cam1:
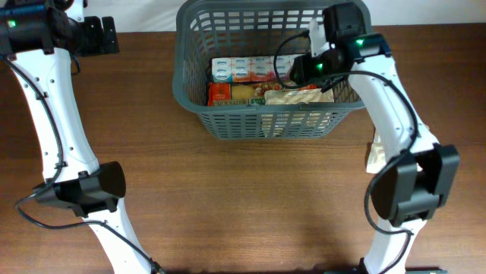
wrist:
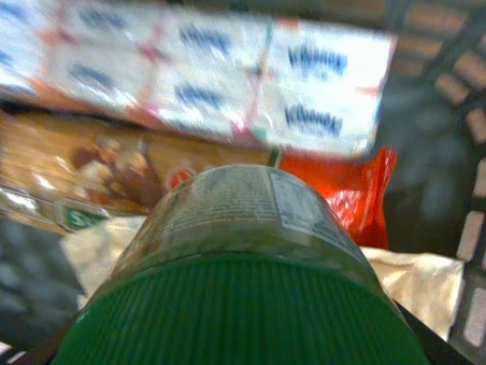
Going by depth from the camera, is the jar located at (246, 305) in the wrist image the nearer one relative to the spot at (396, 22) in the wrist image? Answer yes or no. yes
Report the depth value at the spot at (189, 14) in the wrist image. around 16.5 centimetres
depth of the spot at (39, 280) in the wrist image around 25.6 centimetres
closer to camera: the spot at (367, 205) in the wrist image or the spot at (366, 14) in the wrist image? the spot at (366, 14) in the wrist image
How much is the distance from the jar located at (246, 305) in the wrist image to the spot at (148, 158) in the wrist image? around 15.9 centimetres
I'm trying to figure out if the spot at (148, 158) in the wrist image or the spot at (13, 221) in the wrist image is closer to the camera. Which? the spot at (148, 158) in the wrist image
